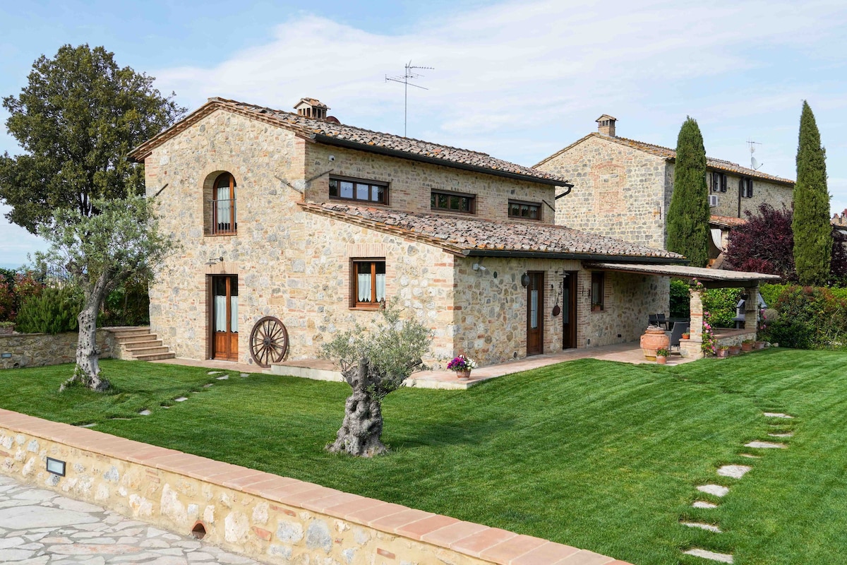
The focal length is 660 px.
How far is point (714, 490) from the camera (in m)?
6.664
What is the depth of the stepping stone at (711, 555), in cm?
509.8
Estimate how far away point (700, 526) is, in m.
5.672
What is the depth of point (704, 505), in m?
6.207
